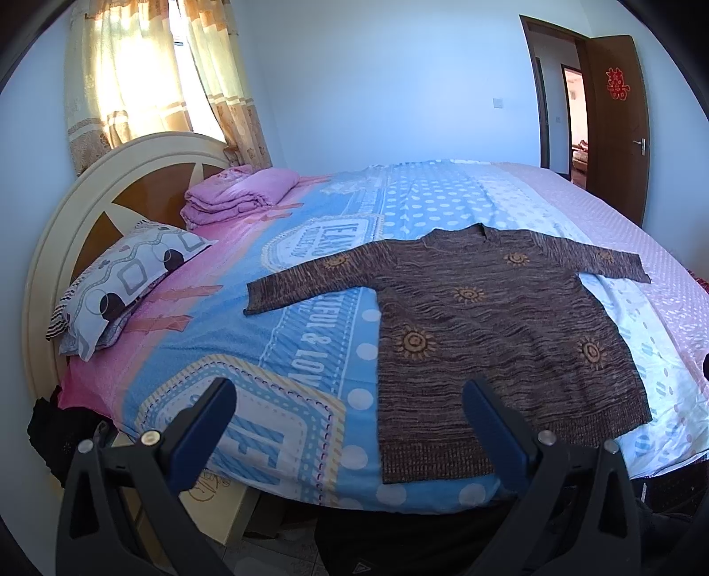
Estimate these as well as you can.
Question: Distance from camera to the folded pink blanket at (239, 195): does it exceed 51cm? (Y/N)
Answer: Y

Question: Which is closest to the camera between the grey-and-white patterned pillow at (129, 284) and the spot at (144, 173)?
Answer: The nearer one is the grey-and-white patterned pillow at (129, 284).

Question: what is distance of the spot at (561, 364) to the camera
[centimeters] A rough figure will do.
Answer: Its depth is about 26cm.

